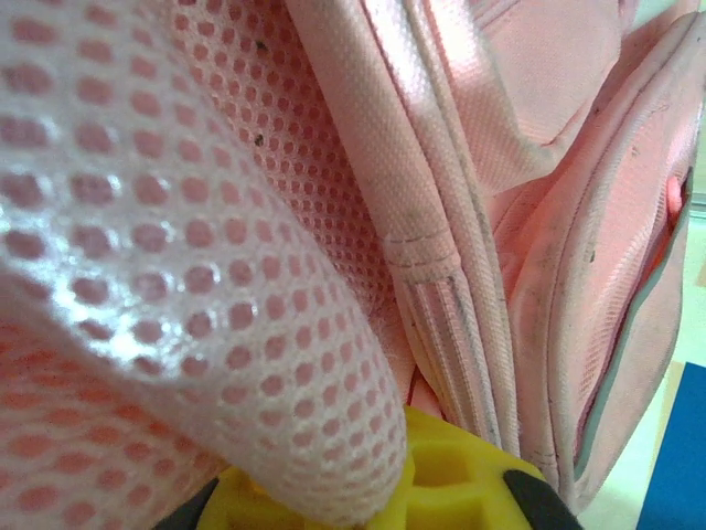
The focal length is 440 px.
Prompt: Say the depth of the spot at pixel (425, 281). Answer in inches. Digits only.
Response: 3.3

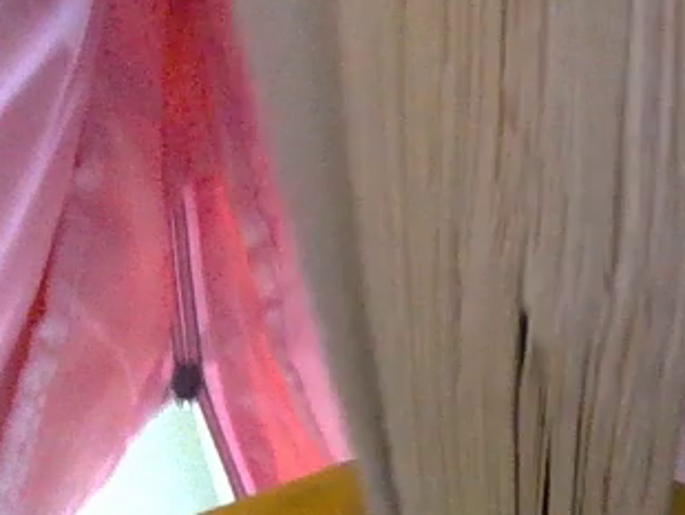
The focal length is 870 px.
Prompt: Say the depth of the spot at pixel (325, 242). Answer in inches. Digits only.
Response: 2.5

